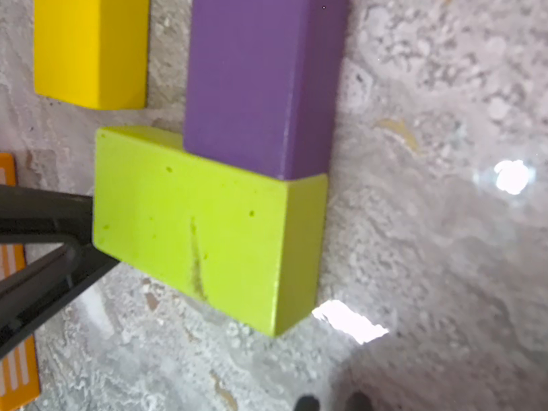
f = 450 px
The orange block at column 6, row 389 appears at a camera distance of 16.3 centimetres.
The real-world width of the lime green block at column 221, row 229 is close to 3.0 centimetres.
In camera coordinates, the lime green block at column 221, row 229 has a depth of 9.3 centimetres.
